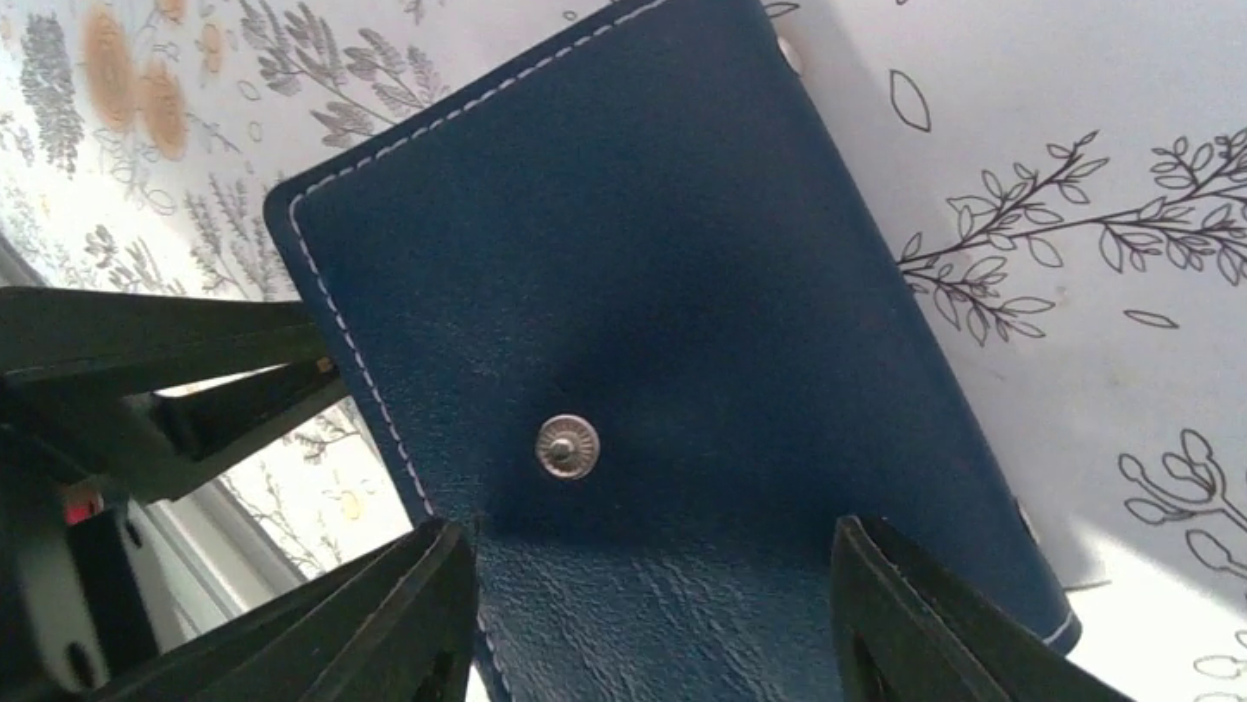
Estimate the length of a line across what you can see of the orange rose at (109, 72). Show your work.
Physical span ≈ 4.2 cm
Opposite edges: (104, 5), (114, 130)
Span in the image = sqrt((114 - 104)^2 + (130 - 5)^2) = 125 px
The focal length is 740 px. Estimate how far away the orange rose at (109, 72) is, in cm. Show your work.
Distance from the camera = focal length * physical span / span in the image = 740 * 4.2 / 125 = 24.9 cm
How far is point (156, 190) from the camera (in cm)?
25.3
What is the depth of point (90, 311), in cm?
13.3
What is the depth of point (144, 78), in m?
0.242
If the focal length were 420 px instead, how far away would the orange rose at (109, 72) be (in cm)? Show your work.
Distance from the camera = focal length * physical span / span in the image = 420 * 4.2 / 125 = 14.1 cm
